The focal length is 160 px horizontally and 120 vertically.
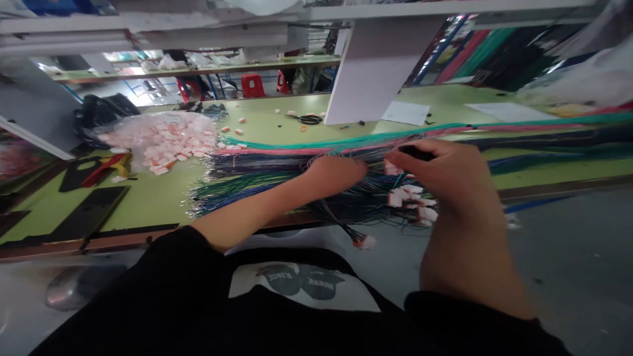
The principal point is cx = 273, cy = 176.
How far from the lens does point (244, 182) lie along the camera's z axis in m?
0.400

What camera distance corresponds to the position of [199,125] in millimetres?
562

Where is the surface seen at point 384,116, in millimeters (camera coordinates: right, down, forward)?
(468, -337, 658)

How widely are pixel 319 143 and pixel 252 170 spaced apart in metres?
0.251

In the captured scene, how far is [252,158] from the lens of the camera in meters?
0.459

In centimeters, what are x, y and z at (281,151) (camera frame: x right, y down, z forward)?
(2.5, -10.1, 47.8)

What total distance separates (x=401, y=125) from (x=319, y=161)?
0.604 m

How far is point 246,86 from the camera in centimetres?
254.5

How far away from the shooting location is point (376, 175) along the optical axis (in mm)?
385

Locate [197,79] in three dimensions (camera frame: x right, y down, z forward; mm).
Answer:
(-1079, -1817, 2217)

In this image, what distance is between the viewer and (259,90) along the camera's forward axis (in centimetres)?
257.5

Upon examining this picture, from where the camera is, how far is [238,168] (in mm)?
436

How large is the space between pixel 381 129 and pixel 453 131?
232mm

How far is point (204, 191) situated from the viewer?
380 millimetres

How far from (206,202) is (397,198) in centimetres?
38.6

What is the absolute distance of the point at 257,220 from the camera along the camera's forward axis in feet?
0.696
